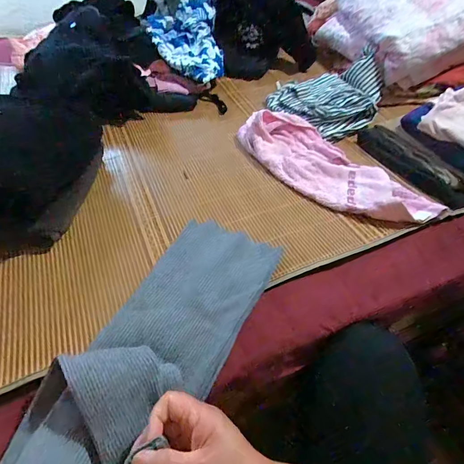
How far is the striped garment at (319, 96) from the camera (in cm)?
85.2
